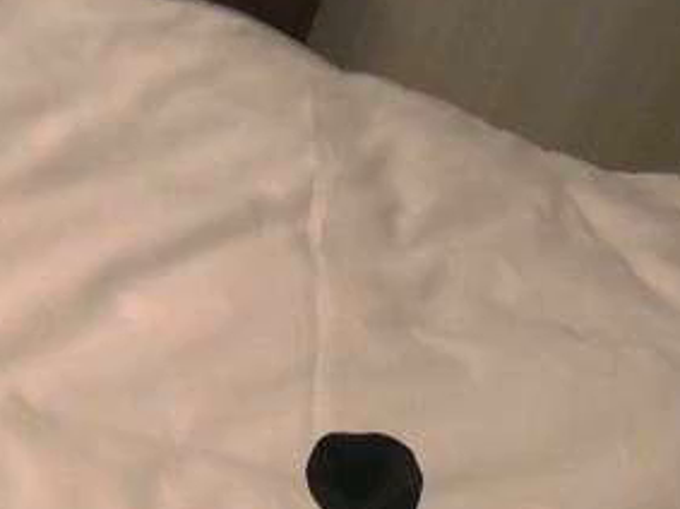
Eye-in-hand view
Question: What's the z-distance of pixel x=649, y=49 from the camera?
A) 979.7 centimeters
B) 345.8 centimeters
C) 582.0 centimeters
Answer: B

Question: how far away is pixel x=402, y=243 from the camera in this shot
A) 9.3 centimeters
B) 72.3 centimeters
C) 18.5 centimeters
D) 36.5 centimeters
Answer: B

Question: what depth is pixel x=486, y=198 at
A) 64.4 centimeters
B) 42.9 centimeters
C) 96.8 centimeters
D) 145.3 centimeters
Answer: C

Question: how far is pixel x=150, y=289 from pixel x=486, y=198 in real life
A) 54.9 centimeters
B) 25.0 centimeters
C) 5.2 centimeters
D) 11.4 centimeters
Answer: A

Question: Which sits closer to the camera, pixel x=457, y=483 or pixel x=402, y=1, in this frame?
A) pixel x=457, y=483
B) pixel x=402, y=1
Answer: A

Question: I want to know how far pixel x=150, y=289 is from the camera.
A) 48.0 centimeters
B) 25.5 centimeters
Answer: A

